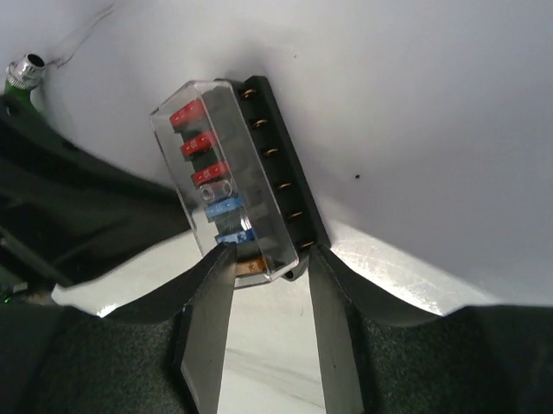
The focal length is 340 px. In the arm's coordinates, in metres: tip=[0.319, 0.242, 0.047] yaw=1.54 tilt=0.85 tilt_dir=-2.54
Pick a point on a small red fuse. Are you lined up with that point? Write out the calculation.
Small red fuse: at (193, 111)
Where the gripper would land if lowered vertically: (270, 248)
Error right in the image ≈ -0.037 m
Error up in the image ≈ 0.060 m
Image right, in the arm's axes = (cos(yaw), sin(yaw)) = (cos(1.54), sin(1.54)) = (0.031, 1.000)
Image up, in the arm's axes = (-sin(yaw), cos(yaw)) = (-1.000, 0.031)
Move = error right × image right + error up × image up = -0.037 × (0.031, 1.000) + 0.060 × (-1.000, 0.031) = (-0.061, -0.035) m
Goal = tip + move = (0.319, 0.242) + (-0.061, -0.035) = (0.258, 0.207) m
Distance to move = √((-0.061)² + (-0.035)²) = 0.070 m
Lined up (within 0.02 m)? 0.070 ≥ 0.02, so no
